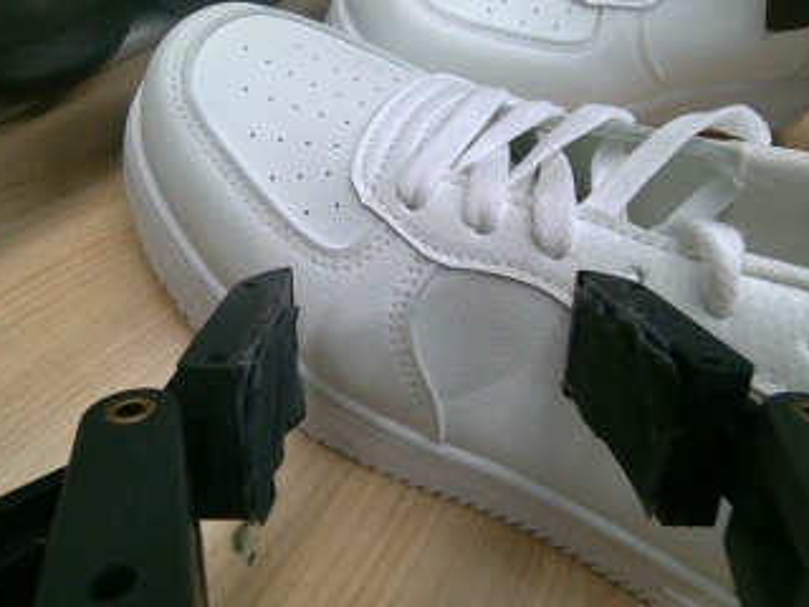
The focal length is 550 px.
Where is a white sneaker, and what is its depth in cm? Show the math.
Pixel: (317, 165)
Opposite edges: (475, 505), (557, 114)
Size in the image = √((557 - 475)² + (505 - 114)²) = 400 px
Physical size ≈ 10.5 cm
Depth = focal length × physical size / size in the image = 550 × 10.5 / 400 = 14.4 cm
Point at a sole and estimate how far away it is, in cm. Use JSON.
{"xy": [441, 469], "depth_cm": 14.5}
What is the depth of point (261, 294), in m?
0.09
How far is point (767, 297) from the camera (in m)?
0.10
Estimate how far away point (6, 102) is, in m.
0.16
